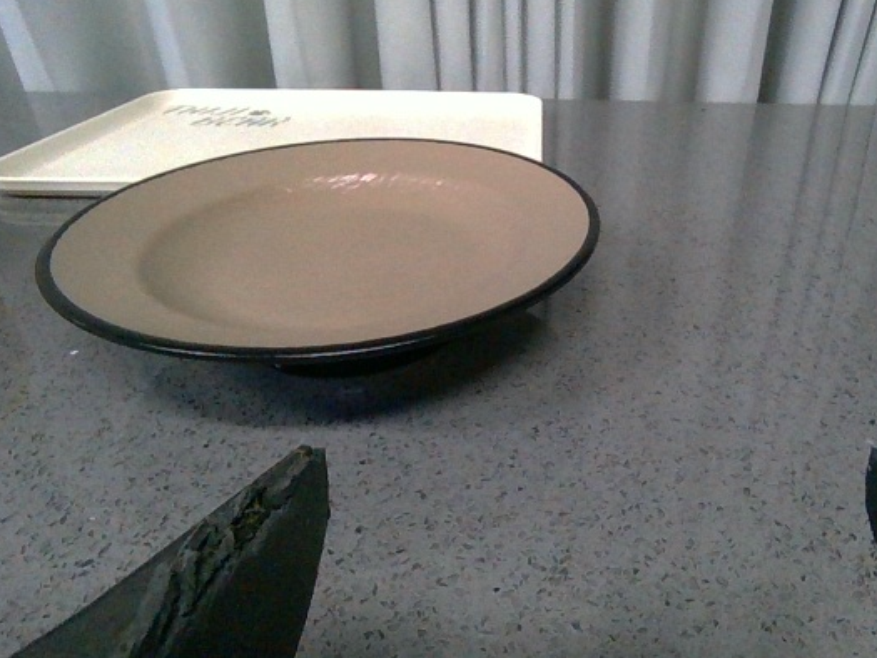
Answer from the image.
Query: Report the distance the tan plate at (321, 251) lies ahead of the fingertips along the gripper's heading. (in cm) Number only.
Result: 21.6
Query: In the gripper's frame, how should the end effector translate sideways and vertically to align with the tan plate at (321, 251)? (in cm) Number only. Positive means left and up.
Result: (10.8, -6.2)
